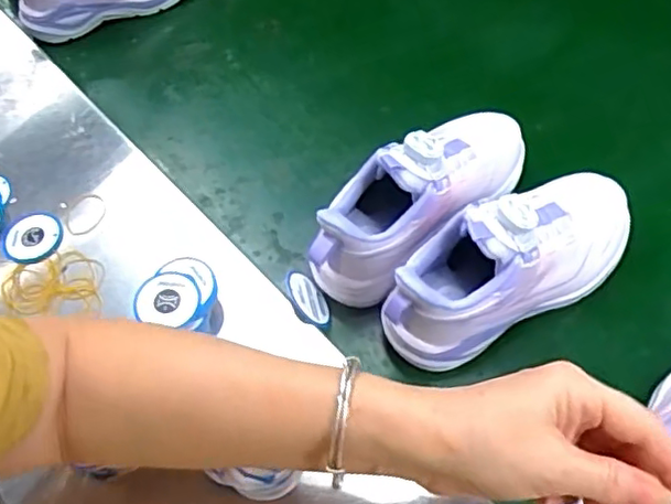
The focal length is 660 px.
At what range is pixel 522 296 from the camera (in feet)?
1.547

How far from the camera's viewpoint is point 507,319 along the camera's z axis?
48.2 centimetres

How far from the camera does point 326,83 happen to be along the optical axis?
66.7cm

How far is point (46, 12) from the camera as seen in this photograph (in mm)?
665

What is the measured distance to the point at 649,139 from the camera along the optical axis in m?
0.599

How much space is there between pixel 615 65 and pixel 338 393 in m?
0.465

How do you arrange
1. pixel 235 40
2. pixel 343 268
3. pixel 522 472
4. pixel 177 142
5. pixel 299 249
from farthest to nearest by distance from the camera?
pixel 235 40 → pixel 177 142 → pixel 299 249 → pixel 343 268 → pixel 522 472

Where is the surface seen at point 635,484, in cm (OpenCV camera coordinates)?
(13.7, 10.7, 32.2)

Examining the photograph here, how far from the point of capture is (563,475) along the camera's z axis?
31.0 cm

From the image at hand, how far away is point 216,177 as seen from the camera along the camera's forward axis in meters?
0.607

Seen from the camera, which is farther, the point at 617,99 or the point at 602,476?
the point at 617,99

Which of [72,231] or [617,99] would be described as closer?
[72,231]

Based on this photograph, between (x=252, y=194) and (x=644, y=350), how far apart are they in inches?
13.27

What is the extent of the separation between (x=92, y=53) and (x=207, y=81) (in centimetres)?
13.7

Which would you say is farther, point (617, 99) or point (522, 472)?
point (617, 99)

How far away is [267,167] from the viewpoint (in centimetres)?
61.5

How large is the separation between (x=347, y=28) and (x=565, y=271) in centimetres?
37.0

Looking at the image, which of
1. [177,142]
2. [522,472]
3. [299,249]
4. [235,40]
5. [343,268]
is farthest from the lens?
[235,40]

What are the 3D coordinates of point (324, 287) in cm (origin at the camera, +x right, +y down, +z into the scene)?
(-0.9, 2.7, 51.9)

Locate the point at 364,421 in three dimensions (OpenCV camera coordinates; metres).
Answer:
(0.013, 0.082, 0.328)

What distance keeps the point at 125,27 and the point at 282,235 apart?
334 mm

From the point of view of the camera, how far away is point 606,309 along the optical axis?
525 mm

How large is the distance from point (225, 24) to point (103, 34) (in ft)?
0.442
